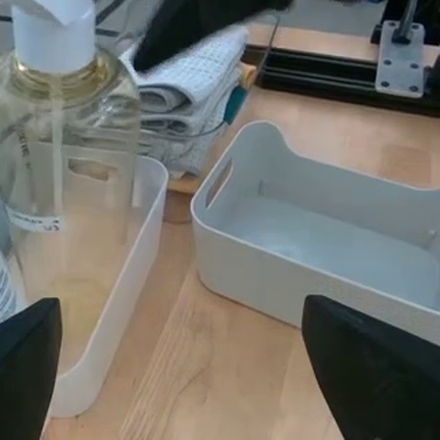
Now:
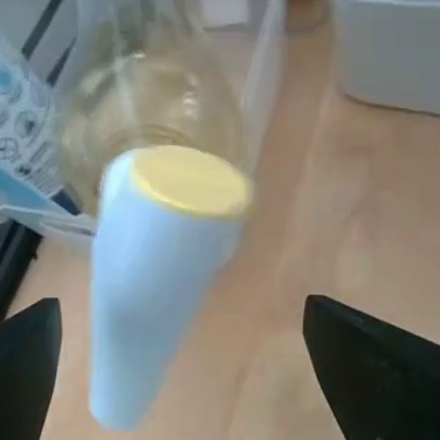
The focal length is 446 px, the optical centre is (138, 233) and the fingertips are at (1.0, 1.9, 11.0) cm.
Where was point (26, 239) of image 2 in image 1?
out of view
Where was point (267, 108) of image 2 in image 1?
[143, 277]
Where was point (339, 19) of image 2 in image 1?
[195, 235]
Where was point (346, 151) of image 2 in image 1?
[195, 324]
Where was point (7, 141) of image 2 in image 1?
out of view
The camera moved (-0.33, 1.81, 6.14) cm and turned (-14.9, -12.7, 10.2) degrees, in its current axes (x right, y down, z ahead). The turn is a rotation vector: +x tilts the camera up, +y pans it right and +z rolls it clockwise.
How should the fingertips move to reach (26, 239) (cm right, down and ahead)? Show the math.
Match in image 1: out of view, so can't triangulate
Depth by eye ≈ 30.3 cm
Right of the camera = (x - centre x) × depth / focal length = (26 - 138) × 30.3 / 446 = -7.6 cm
Down from the camera = (y - centre y) × depth / focal length = (239 - 233) × 30.3 / 446 = 0.4 cm
From the fingertips = (right, down, depth) - fingertips = (-7.6, 0.4, 30.3) - (1.0, 1.9, 11.0) = (-8.6, -1.5, 19.3) cm
If I closed now, would that point be between the fingertips? no
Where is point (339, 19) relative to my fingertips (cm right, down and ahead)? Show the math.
Match in image 1: (195, 235)
Lens distortion: small
Without the rotation = (195, 235) rotated by (14.9, 12.7, -10.2) degrees = (293, 93)
Parallax in y = 93 - 19 = 74 px
Pixels from centre = 93 - 233 = -140 px
Depth = (focal length × move down - pixels from centre × move ahead) / parallax = (446 × 1.81 - (-140) × 6.14) / 74 = (807.26 - (-859.6)) / 74 = 1666.86 / 74 = 22.5 cm
Right of the camera ≈ 10.3 cm
Down from the camera ≈ -11.0 cm
From the fingertips = (right, down, depth) - fingertips = (10.3, -11.0, 22.5) - (1.0, 1.9, 11.0) = (9.3, -12.9, 11.5) cm
If I closed now, would that point be between the fingertips? no
